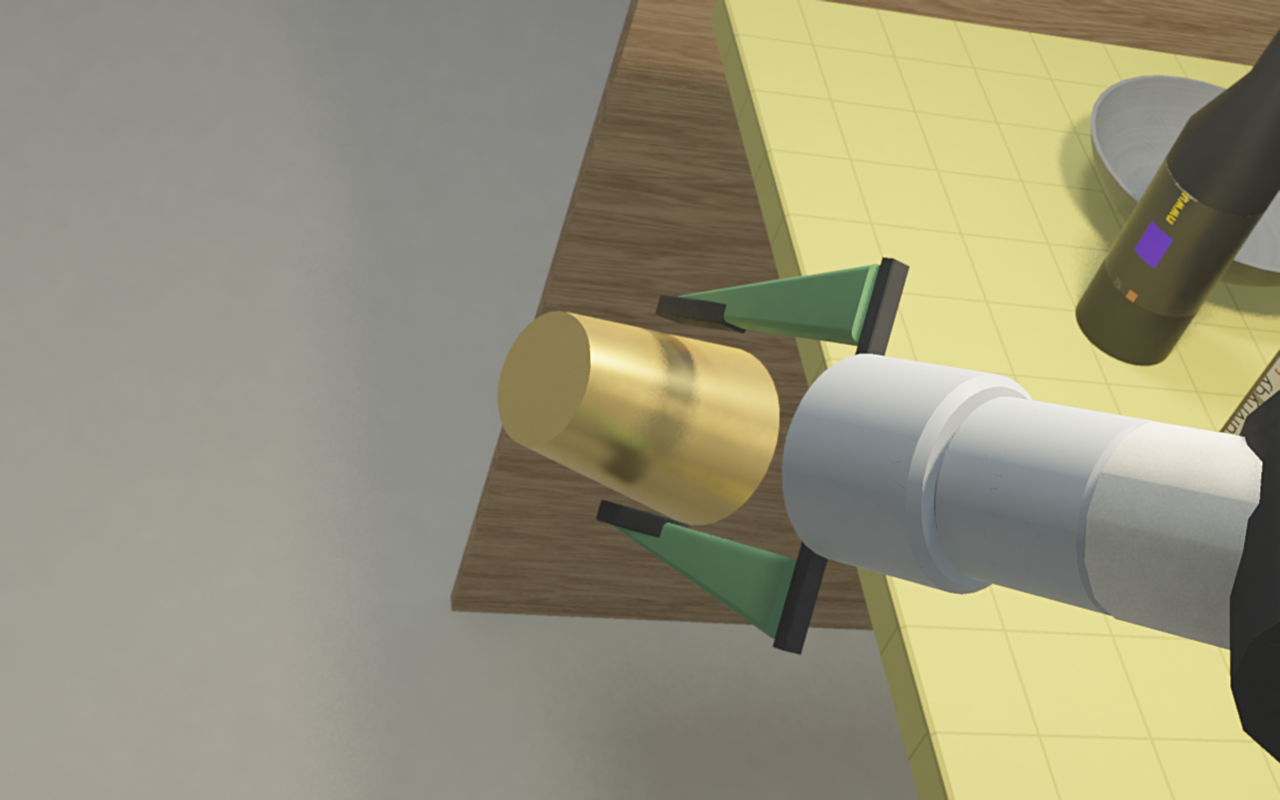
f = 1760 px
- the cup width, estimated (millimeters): 61
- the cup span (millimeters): 106
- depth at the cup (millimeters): 627
